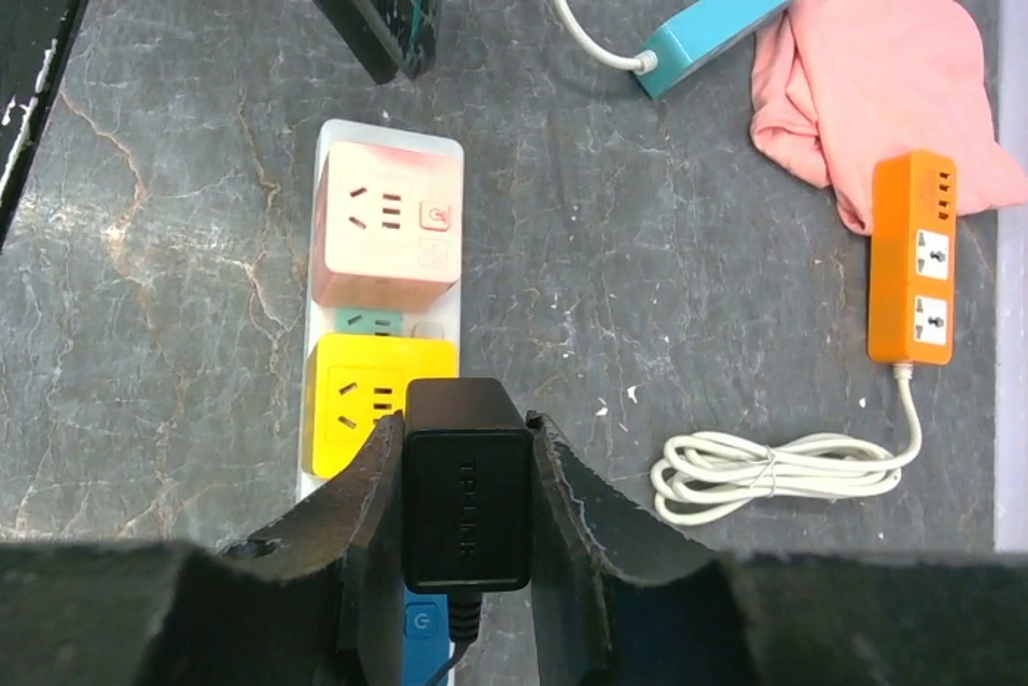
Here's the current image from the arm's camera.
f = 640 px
- Suppose a light puff of air blows the short orange power strip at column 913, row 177 slightly toward the camera's right. Do the short orange power strip and the black plug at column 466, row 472 end up further apart or closer together?
A. further apart B. closer together
- A. further apart
- If the short orange power strip is handed over to where the black plug sits, which way does it travel in the image, left or right?
A. left B. right
- A. left
- Calling sorted(objects, key=lambda o: o.y) on pixel coordinates with y pointing down, which is last, the short orange power strip or the black plug?
A. the short orange power strip B. the black plug
- B. the black plug
